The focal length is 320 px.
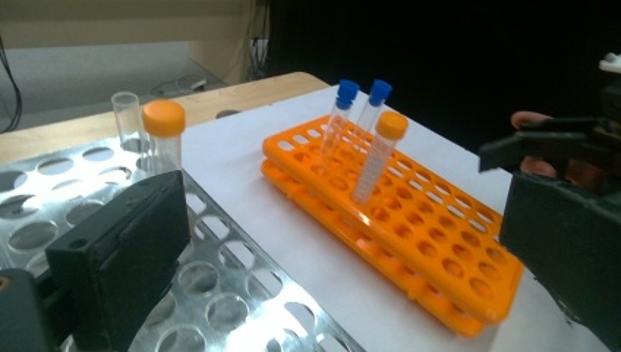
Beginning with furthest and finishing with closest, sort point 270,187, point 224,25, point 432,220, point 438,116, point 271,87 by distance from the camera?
point 224,25 > point 438,116 > point 271,87 > point 270,187 > point 432,220

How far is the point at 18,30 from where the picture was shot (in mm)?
1092

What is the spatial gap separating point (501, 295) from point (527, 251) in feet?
0.579

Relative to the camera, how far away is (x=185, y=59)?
6.861 feet

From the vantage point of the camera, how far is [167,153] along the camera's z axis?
0.577 ft

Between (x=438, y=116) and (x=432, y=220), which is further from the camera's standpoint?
(x=438, y=116)

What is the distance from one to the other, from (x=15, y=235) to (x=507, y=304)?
297mm

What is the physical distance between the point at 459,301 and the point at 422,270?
1.23 inches

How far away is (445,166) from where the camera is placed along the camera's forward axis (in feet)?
1.457

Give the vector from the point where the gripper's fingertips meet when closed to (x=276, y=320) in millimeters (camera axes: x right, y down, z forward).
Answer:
(-26, 67, 39)

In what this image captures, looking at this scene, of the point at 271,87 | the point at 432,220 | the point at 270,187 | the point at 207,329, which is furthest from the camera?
the point at 271,87

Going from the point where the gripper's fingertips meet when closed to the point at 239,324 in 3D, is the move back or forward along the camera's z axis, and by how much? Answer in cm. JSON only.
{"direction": "forward", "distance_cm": 3.3}

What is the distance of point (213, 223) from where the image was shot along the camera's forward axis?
18.6cm

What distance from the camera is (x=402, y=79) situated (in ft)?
3.799

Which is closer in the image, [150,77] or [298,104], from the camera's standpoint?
[298,104]

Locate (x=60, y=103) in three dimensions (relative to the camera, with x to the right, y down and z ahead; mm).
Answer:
(-1137, -331, 1435)

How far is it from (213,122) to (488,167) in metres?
0.312

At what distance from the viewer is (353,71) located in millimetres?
1294

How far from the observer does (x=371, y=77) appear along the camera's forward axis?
1.246m

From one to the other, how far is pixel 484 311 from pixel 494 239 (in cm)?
8.4

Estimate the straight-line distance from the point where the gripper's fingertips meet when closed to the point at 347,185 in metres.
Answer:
0.175

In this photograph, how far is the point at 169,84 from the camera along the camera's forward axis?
1.773m

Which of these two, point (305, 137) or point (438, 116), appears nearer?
point (305, 137)

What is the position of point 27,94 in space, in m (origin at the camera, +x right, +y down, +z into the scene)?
(-1.293, -0.371, 1.440)

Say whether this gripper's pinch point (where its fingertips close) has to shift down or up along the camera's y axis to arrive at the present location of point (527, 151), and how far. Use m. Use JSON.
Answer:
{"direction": "up", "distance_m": 0.023}

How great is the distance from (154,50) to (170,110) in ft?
7.536

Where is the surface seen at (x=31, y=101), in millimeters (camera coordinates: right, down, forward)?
(-1245, -331, 1408)
